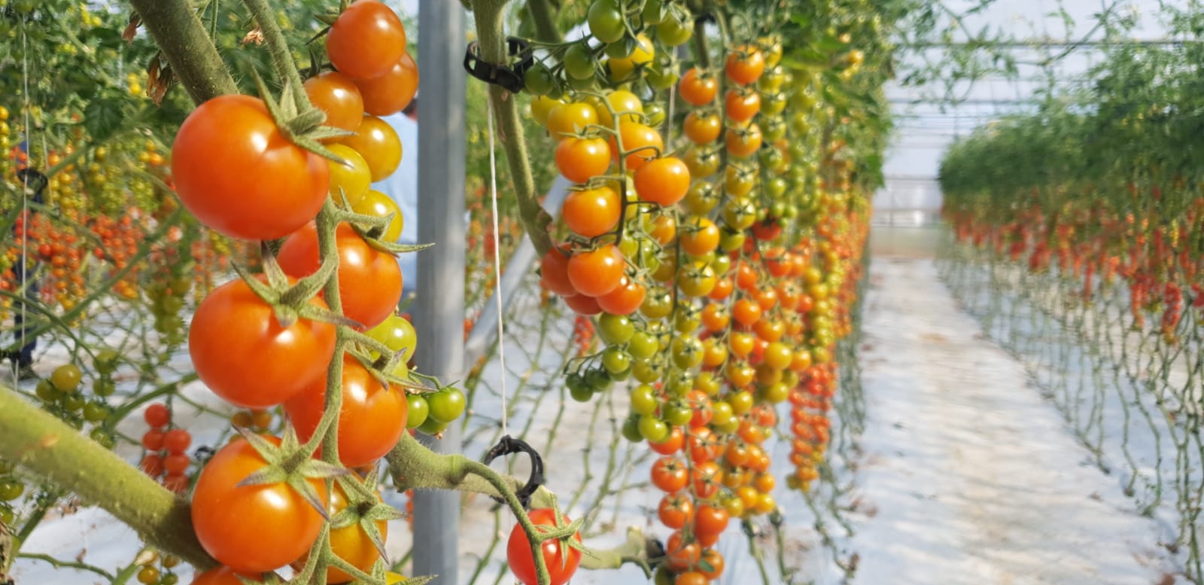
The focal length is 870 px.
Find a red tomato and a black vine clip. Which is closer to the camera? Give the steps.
Red tomato: pixel (244, 171), depth ≈ 15.5 cm
Black vine clip: pixel (535, 466), depth ≈ 29.6 cm
Compare the depths: 15.5 < 29.6
Closer to the camera: red tomato
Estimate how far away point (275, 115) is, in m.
0.159
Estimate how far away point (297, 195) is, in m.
0.162
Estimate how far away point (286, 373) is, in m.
0.161
